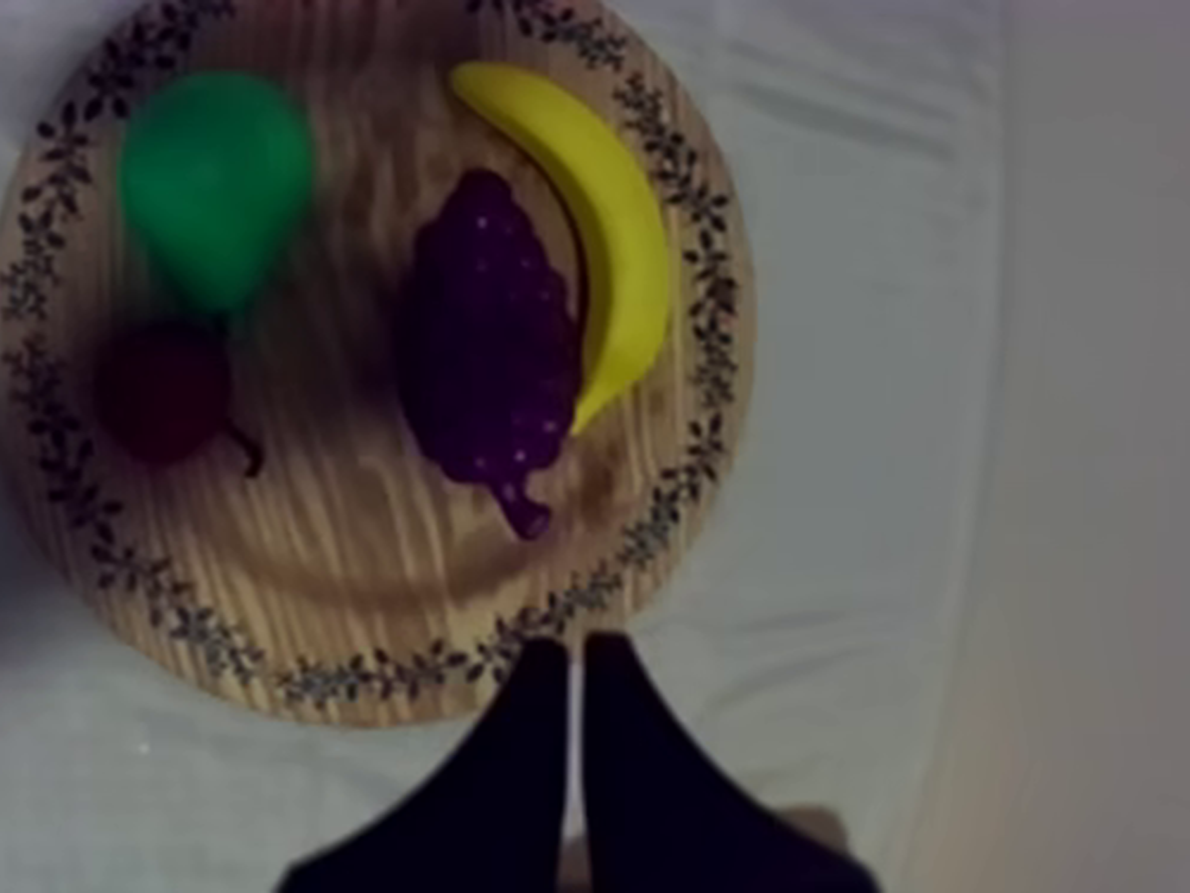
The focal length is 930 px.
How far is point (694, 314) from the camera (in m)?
0.385
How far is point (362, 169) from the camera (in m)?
0.321
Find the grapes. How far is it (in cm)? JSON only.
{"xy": [488, 343], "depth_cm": 30.8}
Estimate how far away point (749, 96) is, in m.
0.391
